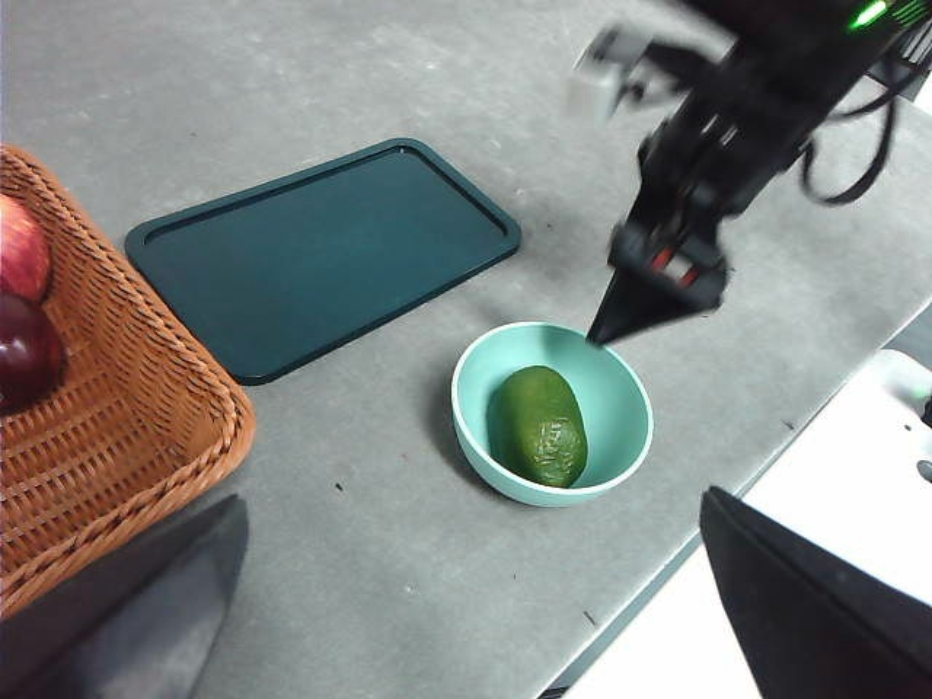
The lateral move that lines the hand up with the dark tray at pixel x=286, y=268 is 5 inches to the left.
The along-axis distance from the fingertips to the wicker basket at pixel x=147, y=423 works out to 9 inches.
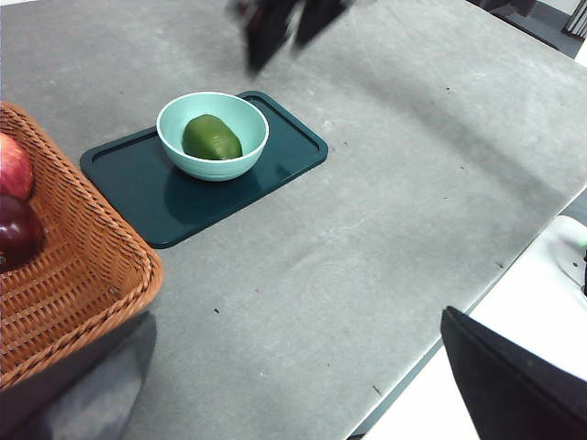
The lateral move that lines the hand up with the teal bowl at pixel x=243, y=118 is 3 inches to the left.
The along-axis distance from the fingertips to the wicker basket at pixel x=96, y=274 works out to 9 inches.
